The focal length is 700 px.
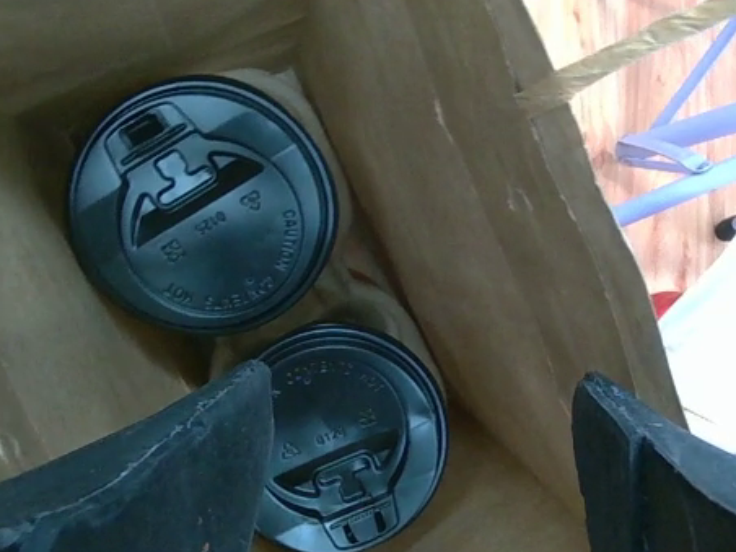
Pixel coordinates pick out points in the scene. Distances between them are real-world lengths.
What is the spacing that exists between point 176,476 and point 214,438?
0.015 metres

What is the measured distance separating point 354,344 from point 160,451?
147 mm

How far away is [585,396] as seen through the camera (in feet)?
0.417

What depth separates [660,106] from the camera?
0.572 m

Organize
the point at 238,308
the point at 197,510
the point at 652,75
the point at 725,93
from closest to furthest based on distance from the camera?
the point at 197,510, the point at 238,308, the point at 652,75, the point at 725,93

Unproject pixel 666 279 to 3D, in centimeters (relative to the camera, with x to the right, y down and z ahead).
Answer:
(24.8, 0.3, 55.5)

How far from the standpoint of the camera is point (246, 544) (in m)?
0.133

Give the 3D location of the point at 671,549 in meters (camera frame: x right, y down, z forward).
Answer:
(0.035, 0.032, 0.077)

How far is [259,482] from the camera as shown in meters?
0.141

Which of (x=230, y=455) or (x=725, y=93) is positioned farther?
(x=725, y=93)

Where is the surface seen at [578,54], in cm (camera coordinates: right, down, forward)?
(16.4, -17.2, 53.0)

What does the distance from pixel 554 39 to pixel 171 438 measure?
495 mm

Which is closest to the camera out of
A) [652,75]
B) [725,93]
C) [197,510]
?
[197,510]

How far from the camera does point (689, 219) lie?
1.886 feet

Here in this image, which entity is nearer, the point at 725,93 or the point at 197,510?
the point at 197,510

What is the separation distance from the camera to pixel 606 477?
110 mm

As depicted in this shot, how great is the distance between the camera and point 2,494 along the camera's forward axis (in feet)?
0.283

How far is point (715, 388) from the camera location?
0.357m

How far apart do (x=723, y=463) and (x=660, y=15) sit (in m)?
0.591

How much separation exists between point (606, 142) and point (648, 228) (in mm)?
80

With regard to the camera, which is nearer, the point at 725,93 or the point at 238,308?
the point at 238,308

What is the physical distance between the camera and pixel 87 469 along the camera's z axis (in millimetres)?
93

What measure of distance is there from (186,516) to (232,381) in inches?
1.34
